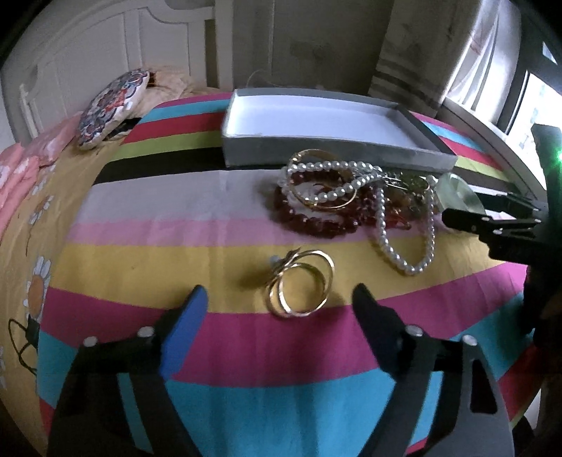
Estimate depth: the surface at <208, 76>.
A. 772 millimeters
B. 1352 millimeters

A. 772 millimeters

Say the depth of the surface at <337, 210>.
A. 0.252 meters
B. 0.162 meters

B. 0.162 meters

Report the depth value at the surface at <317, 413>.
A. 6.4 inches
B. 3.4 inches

B. 3.4 inches

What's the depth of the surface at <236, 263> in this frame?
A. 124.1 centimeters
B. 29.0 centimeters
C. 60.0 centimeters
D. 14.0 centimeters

D. 14.0 centimeters

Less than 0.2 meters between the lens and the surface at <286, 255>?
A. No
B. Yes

B. Yes

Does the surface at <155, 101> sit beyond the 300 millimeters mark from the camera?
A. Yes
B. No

A. Yes

